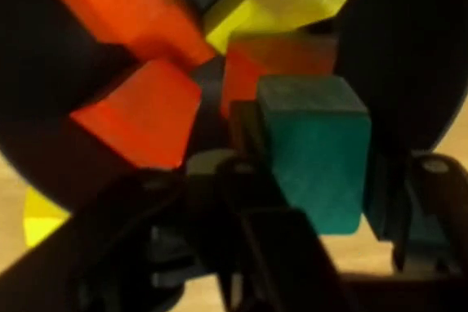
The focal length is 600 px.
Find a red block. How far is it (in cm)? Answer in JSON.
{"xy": [138, 118], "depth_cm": 23.6}
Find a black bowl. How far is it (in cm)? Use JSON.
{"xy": [36, 65], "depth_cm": 23.1}
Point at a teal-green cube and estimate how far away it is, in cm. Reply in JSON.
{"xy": [316, 114], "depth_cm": 14.4}
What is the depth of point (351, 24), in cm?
25.1
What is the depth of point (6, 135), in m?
0.218
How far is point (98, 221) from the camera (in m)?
0.106
